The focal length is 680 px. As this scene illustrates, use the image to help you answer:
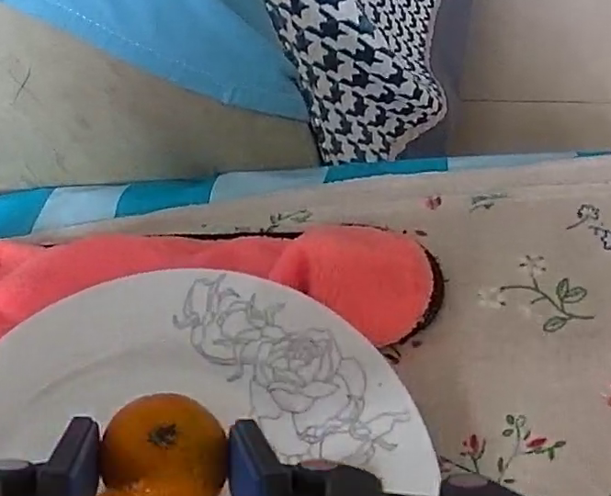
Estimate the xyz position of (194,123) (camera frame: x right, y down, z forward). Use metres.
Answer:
(-0.051, -0.058, 0.314)

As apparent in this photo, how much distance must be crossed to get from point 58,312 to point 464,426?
0.156m

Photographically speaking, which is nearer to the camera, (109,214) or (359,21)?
(109,214)

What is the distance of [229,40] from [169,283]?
4.30 inches

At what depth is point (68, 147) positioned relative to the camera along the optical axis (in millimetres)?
348

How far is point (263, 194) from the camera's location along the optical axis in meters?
0.306

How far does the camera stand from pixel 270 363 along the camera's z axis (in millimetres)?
220

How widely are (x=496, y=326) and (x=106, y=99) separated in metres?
0.205

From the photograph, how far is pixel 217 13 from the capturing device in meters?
0.271

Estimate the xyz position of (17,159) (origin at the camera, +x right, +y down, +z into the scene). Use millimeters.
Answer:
(-164, -53, 368)

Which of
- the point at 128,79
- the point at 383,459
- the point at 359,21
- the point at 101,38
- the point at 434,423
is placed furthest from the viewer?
the point at 359,21

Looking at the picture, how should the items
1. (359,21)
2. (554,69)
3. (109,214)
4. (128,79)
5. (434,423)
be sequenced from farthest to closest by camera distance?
(554,69)
(359,21)
(109,214)
(128,79)
(434,423)

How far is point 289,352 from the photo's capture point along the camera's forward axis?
8.61 inches

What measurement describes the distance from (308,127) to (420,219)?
0.106 metres

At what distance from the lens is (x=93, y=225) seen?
33.3 cm

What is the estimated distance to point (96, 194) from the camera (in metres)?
0.352

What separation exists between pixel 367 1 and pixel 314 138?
0.324ft

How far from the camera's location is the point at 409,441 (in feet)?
0.617

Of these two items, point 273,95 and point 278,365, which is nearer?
point 278,365

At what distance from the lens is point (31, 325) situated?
9.88 inches

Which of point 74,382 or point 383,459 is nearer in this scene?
point 383,459

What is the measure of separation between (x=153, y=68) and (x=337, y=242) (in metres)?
0.116

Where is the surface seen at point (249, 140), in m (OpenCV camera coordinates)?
(-0.026, -0.051, 0.325)
